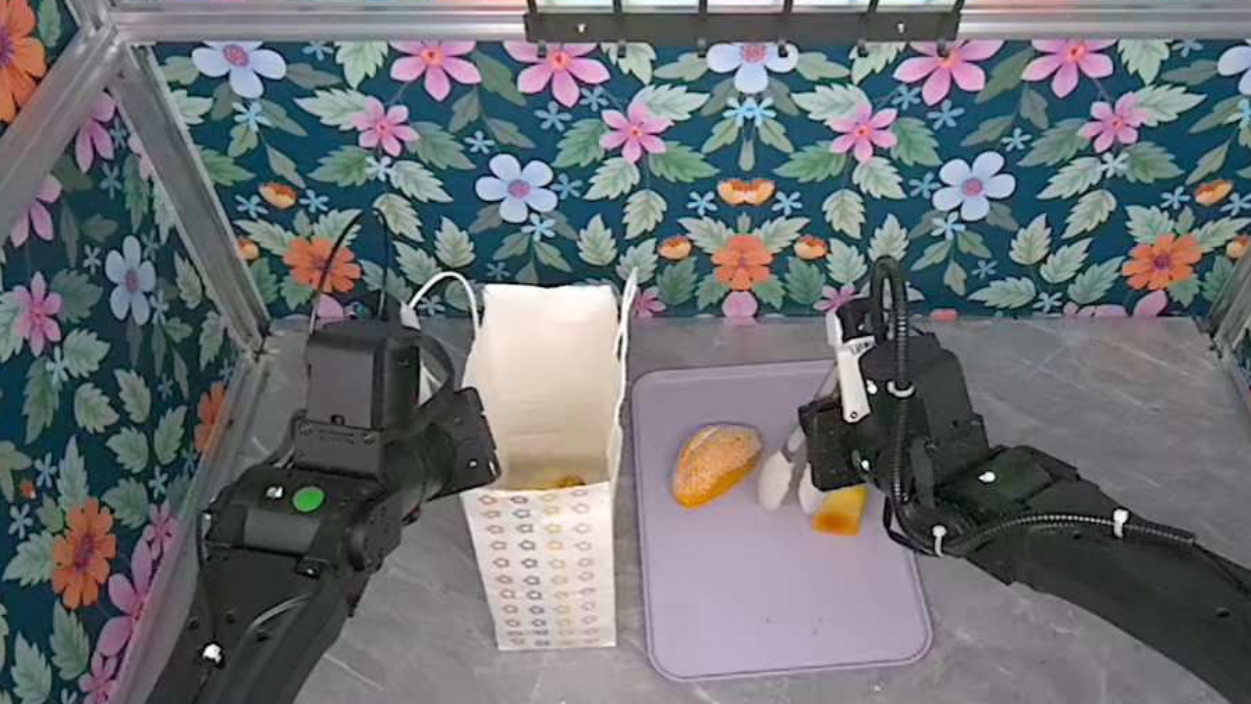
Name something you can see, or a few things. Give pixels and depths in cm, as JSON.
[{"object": "oval brown bread roll", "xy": [711, 460], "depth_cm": 104.1}, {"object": "black hook rail", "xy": [617, 25], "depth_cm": 93.7}]
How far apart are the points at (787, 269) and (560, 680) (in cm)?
55.0
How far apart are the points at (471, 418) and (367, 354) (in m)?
0.139
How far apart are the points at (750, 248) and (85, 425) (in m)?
0.710
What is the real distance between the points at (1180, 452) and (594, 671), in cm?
67.6
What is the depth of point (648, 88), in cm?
103.0
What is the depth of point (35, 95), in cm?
86.7
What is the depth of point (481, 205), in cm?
113.4
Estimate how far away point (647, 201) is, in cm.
113.6
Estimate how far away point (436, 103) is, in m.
1.037
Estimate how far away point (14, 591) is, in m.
0.866
